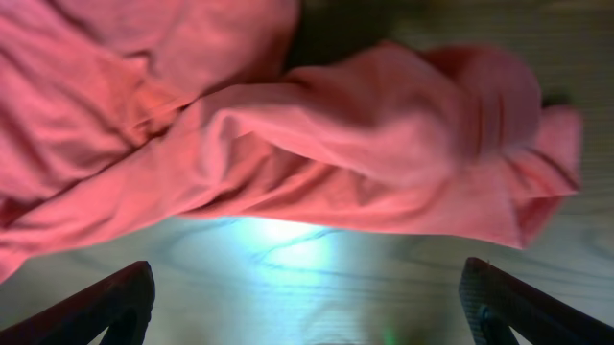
(1) Depth-wise, which is further back, pixel [297, 121] or pixel [562, 156]?
Solution: pixel [562, 156]
(2) Determine the distance from pixel [396, 223] to pixel [562, 156]. Measure in millimetres. A rough figure will do. Leave out the unit.
Solution: 138
(3) Camera-to-pixel [396, 223] range? Measure in millimetres. A rough figure will do. Leave out the unit.
Solution: 269
(4) Is pixel [399, 326] in front of pixel [178, 162], as seen from the camera?
Solution: no
(5) At what distance from the camera does pixel [347, 318] appear? Measure in millimetres. A rough figure will do. Leave out the unit.
Solution: 341
(6) How distant is pixel [178, 162] from pixel [347, 318]? Measure in millimetres. A rough figure will do. Leave out the unit.
Solution: 242
